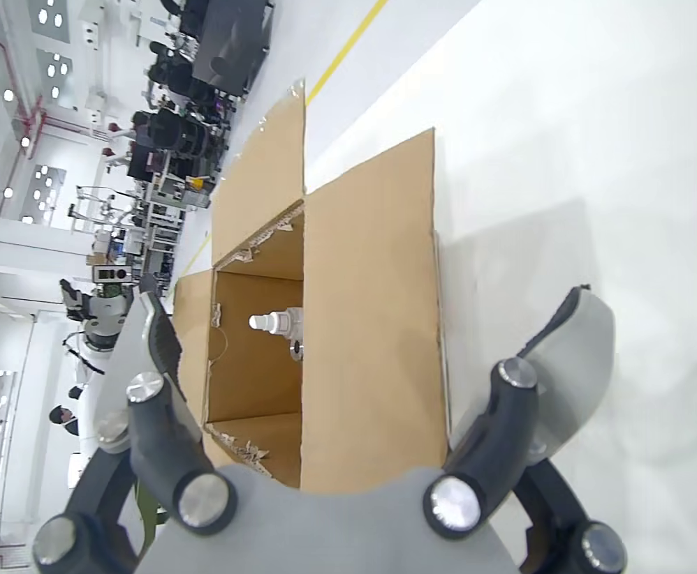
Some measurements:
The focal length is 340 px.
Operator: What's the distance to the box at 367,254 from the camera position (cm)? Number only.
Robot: 20.0
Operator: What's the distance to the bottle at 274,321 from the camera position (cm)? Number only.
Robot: 38.3
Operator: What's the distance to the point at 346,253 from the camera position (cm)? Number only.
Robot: 21.4
